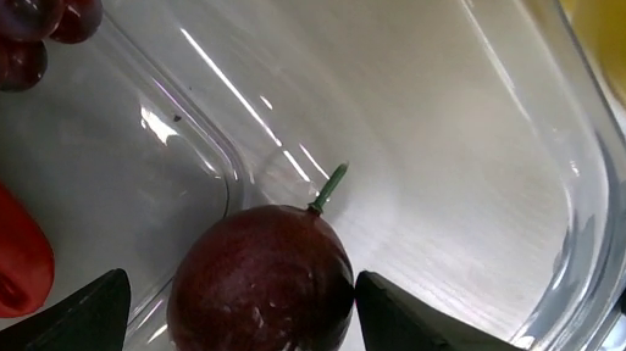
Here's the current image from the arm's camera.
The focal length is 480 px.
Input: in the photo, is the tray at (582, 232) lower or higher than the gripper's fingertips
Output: higher
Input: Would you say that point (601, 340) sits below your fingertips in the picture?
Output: yes
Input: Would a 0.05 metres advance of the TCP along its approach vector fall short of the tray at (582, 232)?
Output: yes
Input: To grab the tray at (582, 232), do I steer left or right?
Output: right
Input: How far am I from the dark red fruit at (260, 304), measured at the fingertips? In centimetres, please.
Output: about 1.9 centimetres
